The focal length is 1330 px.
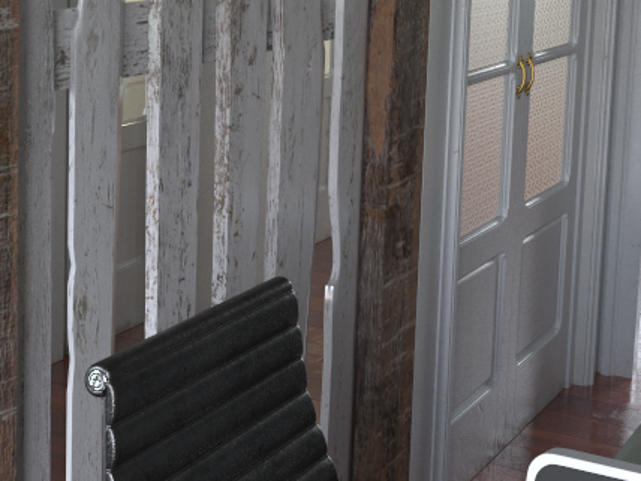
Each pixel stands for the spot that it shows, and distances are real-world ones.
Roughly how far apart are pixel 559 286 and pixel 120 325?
155cm

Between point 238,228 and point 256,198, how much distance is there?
2.8 inches

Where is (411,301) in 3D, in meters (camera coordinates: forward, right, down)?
(3.06, 0.21, 0.14)

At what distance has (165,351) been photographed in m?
1.74

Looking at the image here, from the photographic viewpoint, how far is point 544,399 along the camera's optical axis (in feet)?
13.6

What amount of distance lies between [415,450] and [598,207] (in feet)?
4.28

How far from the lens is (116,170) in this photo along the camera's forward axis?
212 centimetres

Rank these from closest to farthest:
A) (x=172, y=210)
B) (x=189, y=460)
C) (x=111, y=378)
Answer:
(x=111, y=378)
(x=189, y=460)
(x=172, y=210)

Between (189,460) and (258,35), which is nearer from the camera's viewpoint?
(189,460)

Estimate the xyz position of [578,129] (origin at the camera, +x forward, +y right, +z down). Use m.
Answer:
(4.08, 0.80, -0.34)

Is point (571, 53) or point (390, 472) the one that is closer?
point (390, 472)

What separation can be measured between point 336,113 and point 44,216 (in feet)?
2.84

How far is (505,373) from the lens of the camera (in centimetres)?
381

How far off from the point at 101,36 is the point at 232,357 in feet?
1.76

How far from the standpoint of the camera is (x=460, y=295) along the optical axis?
346 cm

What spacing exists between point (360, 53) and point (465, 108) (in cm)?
44

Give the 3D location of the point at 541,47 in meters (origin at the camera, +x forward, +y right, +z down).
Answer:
(3.73, 0.63, -0.55)

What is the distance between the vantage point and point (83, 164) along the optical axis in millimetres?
2052

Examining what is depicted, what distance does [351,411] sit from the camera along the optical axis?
9.79 ft

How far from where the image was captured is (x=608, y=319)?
172 inches

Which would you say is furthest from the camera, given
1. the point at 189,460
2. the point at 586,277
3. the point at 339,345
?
the point at 586,277

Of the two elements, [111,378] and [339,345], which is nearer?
[111,378]

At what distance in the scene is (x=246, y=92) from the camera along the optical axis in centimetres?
240
